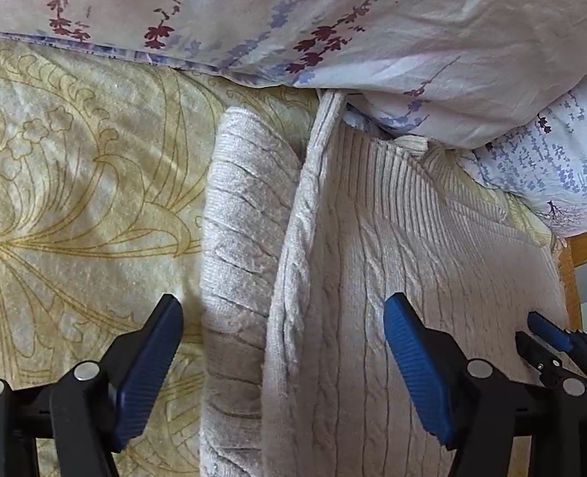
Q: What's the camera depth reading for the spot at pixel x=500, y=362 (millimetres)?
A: 212 millimeters
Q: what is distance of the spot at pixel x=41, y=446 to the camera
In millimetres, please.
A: 74 millimeters
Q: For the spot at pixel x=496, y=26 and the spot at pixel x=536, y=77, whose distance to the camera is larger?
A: the spot at pixel x=536, y=77
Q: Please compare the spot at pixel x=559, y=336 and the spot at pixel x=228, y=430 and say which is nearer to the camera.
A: the spot at pixel x=228, y=430
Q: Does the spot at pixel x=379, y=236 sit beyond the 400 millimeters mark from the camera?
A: nope
